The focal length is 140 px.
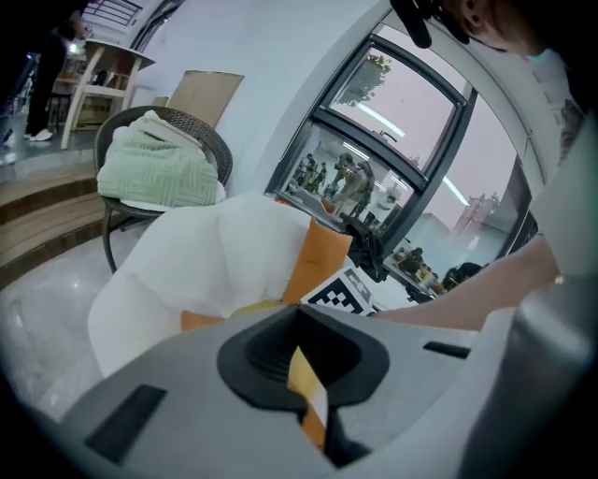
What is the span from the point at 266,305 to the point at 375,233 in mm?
939

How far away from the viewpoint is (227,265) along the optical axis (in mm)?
398

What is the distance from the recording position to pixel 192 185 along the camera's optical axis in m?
0.328

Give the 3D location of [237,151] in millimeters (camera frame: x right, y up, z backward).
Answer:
(-308, 438, -623)

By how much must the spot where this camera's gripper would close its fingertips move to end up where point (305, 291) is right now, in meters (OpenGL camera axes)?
(0.015, -0.126, -0.335)

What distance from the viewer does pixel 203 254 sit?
12.57 inches

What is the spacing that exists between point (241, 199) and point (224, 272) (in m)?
0.234

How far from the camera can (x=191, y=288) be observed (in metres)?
0.278

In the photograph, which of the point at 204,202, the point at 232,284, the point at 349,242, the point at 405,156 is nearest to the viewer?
the point at 204,202

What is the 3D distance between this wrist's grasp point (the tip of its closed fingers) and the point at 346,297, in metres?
0.076

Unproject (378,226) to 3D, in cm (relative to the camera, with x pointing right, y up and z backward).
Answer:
(62.5, 7.7, -100.3)

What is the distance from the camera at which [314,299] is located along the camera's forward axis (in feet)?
0.560

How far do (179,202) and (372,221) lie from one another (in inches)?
44.62

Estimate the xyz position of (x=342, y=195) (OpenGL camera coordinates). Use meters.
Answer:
(0.330, 0.304, -1.002)

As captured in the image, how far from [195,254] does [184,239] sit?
44 mm

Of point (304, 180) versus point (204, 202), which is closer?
point (204, 202)

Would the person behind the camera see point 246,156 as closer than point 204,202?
No

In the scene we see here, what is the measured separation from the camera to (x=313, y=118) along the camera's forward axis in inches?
29.85

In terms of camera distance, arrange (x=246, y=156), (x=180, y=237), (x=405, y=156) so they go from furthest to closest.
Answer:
(x=405, y=156) > (x=246, y=156) > (x=180, y=237)

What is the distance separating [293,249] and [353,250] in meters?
0.390

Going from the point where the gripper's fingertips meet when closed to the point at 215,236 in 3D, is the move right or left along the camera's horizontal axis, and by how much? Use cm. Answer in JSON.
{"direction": "left", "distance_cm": 24.0}

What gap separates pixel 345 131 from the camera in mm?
733

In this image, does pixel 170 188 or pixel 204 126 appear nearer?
pixel 170 188

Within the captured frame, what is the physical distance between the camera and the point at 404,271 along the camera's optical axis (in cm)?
107.1

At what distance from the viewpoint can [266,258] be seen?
1.574ft

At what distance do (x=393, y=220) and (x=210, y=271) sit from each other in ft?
3.589

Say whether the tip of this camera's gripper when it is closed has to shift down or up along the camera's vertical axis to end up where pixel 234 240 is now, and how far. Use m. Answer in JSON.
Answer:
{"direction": "up", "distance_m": 0.041}
